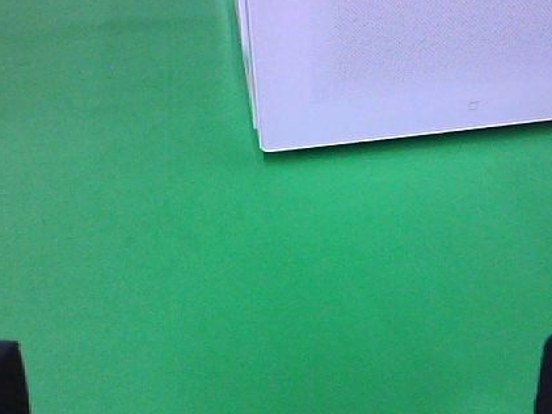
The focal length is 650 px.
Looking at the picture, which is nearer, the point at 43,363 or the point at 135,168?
the point at 43,363

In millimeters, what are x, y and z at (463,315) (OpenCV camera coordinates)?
(124, 72, 426)

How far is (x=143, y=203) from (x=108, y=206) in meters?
0.03

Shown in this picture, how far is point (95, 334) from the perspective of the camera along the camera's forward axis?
0.43m

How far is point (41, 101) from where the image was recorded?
61.2 cm

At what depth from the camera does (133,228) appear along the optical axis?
0.50 m

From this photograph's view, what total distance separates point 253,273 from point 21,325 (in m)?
0.16

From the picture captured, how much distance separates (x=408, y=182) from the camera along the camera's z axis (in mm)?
512

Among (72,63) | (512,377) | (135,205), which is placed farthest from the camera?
(72,63)

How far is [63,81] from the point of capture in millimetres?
631

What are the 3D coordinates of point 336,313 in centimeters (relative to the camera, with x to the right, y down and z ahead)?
(4.1, 7.2, 43.3)

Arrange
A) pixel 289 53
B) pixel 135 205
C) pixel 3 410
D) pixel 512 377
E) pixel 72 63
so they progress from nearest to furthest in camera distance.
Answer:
pixel 3 410 < pixel 512 377 < pixel 289 53 < pixel 135 205 < pixel 72 63

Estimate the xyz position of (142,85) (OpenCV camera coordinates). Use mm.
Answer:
(-127, -115, 621)

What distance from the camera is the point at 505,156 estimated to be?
525 mm

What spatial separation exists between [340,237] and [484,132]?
0.17 metres

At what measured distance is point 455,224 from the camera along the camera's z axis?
48.0cm

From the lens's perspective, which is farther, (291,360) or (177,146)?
(177,146)

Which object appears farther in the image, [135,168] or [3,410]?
[135,168]

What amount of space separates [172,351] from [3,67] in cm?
38.7

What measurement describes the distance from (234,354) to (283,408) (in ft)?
0.16

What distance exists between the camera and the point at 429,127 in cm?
52.4

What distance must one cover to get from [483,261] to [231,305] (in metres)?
0.18

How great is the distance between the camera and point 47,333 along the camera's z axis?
1.432ft
